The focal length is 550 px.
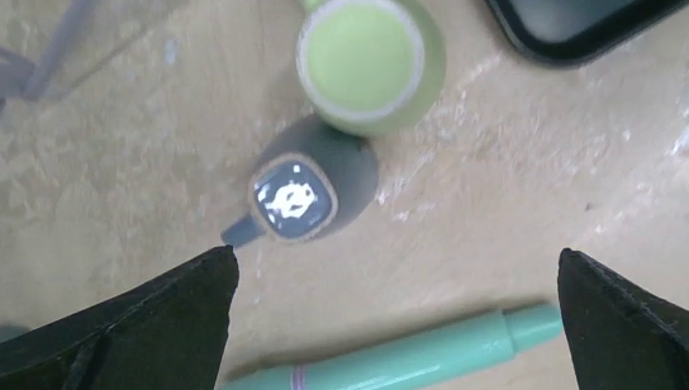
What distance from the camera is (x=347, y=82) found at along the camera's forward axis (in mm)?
242

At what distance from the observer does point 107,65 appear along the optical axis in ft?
1.20

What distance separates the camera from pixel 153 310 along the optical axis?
0.11 m

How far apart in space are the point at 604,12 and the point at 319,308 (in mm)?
265

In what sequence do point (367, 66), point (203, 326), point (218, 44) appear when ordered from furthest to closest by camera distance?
point (218, 44) > point (367, 66) > point (203, 326)

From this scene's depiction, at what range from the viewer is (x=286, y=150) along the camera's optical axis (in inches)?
10.90

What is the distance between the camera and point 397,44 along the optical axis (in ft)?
0.77

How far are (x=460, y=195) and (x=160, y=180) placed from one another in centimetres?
19.6

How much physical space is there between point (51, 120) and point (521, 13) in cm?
30.7

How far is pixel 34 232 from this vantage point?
1.299 feet

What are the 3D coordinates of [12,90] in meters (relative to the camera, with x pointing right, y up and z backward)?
(-0.179, 0.058, -0.323)

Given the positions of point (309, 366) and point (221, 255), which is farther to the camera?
point (309, 366)

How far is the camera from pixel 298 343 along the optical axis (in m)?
0.38

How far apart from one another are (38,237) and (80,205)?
1.48 inches

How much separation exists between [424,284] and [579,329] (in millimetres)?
241

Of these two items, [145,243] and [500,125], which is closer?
[500,125]

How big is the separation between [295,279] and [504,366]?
6.05 inches

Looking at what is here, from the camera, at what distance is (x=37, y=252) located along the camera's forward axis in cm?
39.8

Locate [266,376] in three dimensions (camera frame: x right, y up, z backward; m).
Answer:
(-0.047, -0.114, -0.359)

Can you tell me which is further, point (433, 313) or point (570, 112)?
point (433, 313)

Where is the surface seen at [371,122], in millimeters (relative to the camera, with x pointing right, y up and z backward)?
(13, 33, -246)

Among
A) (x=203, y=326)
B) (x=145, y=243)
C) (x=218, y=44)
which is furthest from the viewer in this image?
(x=145, y=243)

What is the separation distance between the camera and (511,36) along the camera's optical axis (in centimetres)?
29.8
